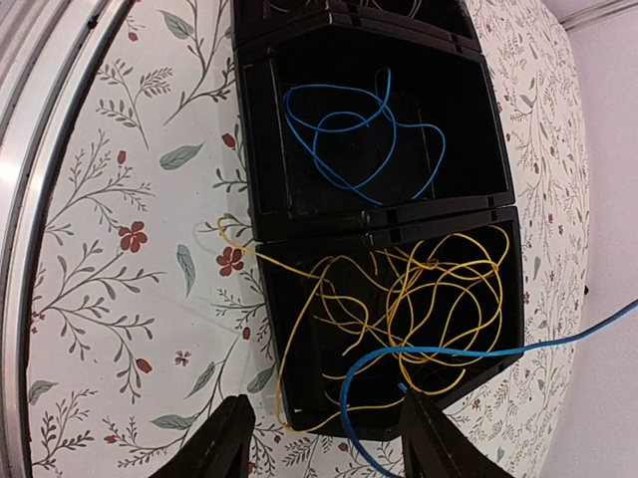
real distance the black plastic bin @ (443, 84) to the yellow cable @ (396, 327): 0.201 m
